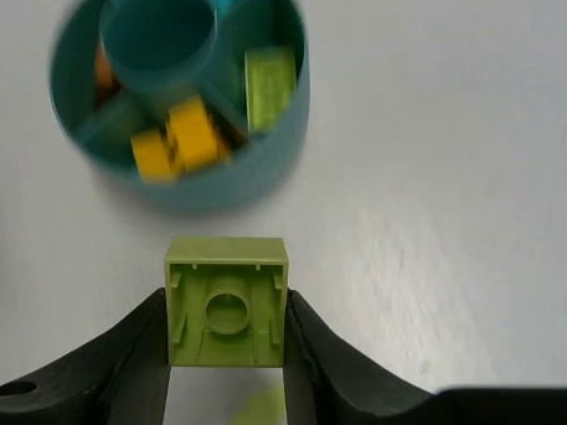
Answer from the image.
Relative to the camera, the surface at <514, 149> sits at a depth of 336 millimetres.
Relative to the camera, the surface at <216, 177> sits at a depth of 270 millimetres.
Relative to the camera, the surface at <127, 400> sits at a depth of 84 millimetres.
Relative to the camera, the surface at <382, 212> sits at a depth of 332 millimetres.
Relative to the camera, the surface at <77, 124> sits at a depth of 279 millimetres.
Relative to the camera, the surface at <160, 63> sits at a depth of 304 millimetres.
